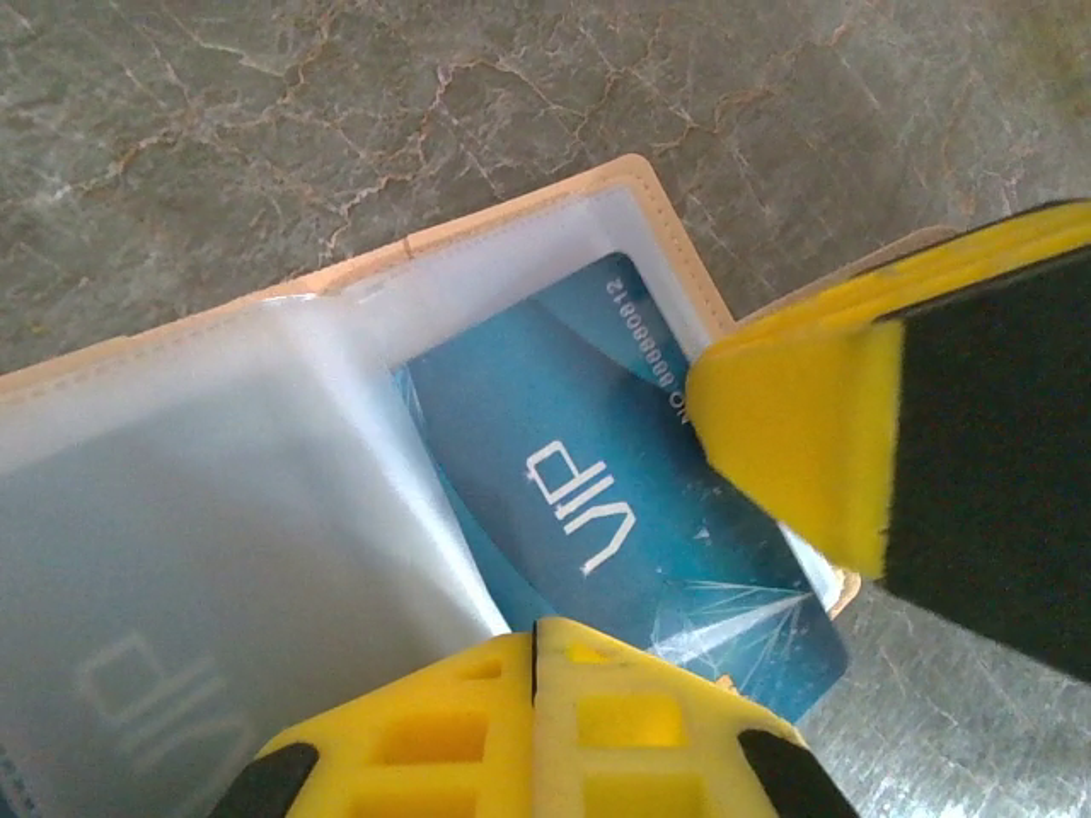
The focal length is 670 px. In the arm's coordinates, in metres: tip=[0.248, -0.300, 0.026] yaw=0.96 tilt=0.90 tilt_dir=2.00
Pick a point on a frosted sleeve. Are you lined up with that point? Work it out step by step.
Frosted sleeve: at (171, 564)
Spot straight below the gripper: (497, 654)
Offset right in the image ~ -0.047 m
Offset up in the image ~ 0.012 m
Image right, in the arm's axes = (cos(yaw), sin(yaw)) = (cos(0.96), sin(0.96)) = (0.574, 0.819)
Image up, in the arm's axes = (-sin(yaw), cos(yaw)) = (-0.819, 0.574)
Move = offset right * image right + offset up * image up = -0.047 * (0.574, 0.819) + 0.012 * (-0.819, 0.574) = (-0.037, -0.032) m
Goal = tip + move = (0.248, -0.300) + (-0.037, -0.032) = (0.211, -0.332) m
Distance to move = sqrt((-0.037)**2 + (-0.032)**2) = 0.049 m
Lined up (within 0.02 m)? 0.049 >= 0.02, so no
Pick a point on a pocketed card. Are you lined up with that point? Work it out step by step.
Pocketed card: at (582, 495)
Spot straight below the gripper: (497, 654)
Offset right in the image ~ 0.009 m
Offset up in the image ~ 0.024 m
Image right, in the arm's axes = (cos(yaw), sin(yaw)) = (cos(0.96), sin(0.96)) = (0.574, 0.819)
Image up, in the arm's axes = (-sin(yaw), cos(yaw)) = (-0.819, 0.574)
Move = offset right * image right + offset up * image up = 0.009 * (0.574, 0.819) + 0.024 * (-0.819, 0.574) = (-0.014, 0.021) m
Goal = tip + move = (0.248, -0.300) + (-0.014, 0.021) = (0.234, -0.279) m
Distance to move = sqrt((-0.014)**2 + 0.021**2) = 0.025 m
Lined up (within 0.02 m)? 0.025 >= 0.02, so no
